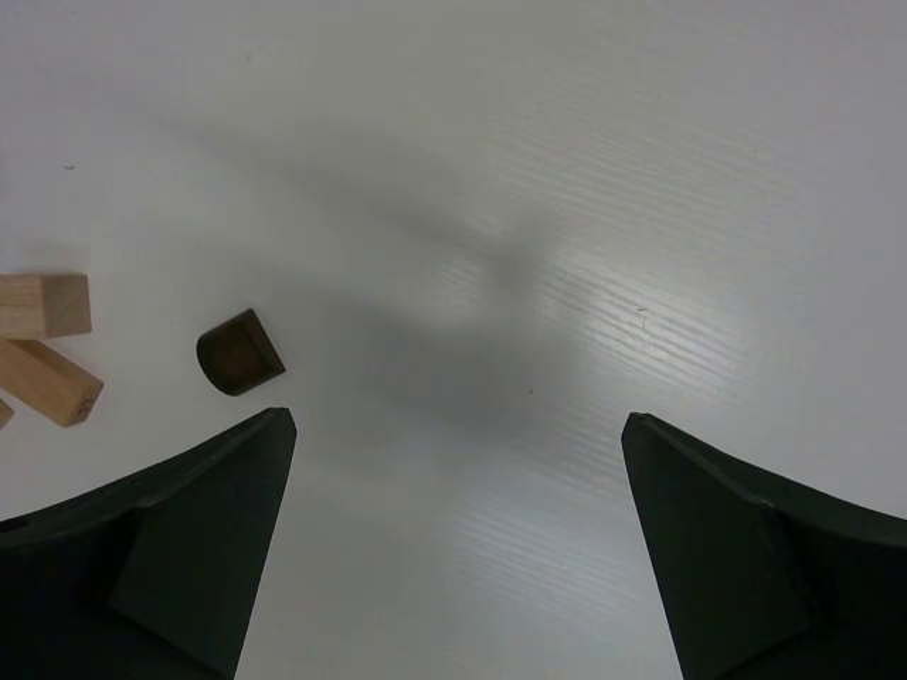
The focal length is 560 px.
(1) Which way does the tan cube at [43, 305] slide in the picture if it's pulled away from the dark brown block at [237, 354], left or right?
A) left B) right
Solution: A)
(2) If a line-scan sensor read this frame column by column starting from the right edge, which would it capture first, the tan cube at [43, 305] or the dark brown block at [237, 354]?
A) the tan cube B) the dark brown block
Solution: B)
